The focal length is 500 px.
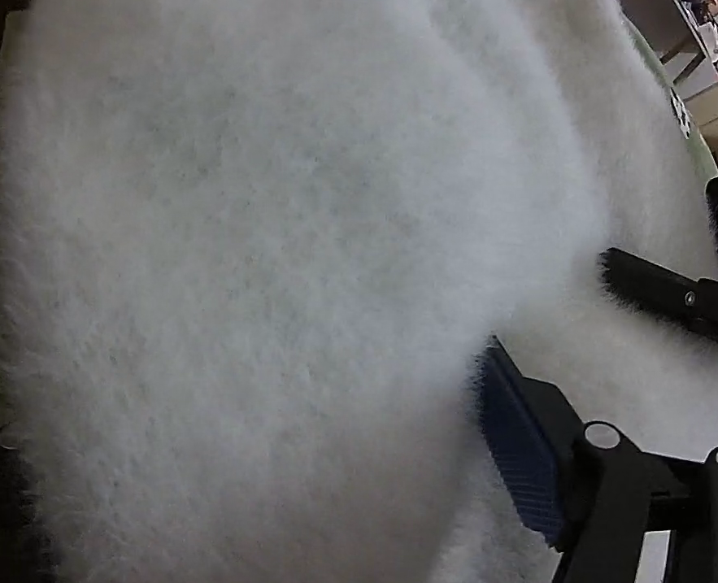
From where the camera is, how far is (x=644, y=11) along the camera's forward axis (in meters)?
1.61

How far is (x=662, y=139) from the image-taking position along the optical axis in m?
0.16

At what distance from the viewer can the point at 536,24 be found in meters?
0.15

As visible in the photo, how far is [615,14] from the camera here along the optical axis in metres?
0.17

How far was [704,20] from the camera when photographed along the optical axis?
4.469 ft

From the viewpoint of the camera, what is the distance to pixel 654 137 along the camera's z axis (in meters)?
0.16

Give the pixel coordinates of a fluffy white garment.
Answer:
(263, 191)
